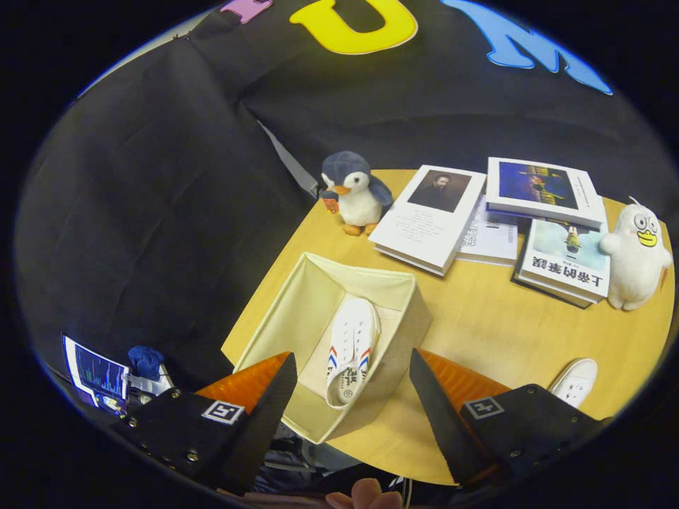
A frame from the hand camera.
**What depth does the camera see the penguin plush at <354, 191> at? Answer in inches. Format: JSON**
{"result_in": 18.9}

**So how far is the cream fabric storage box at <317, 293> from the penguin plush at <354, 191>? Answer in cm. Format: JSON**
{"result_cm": 25.3}

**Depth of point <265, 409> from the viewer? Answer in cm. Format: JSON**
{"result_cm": 7.9}

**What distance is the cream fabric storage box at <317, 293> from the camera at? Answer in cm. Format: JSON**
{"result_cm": 42.5}

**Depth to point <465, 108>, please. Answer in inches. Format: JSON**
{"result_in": 16.3}

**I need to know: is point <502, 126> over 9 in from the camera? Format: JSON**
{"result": true}

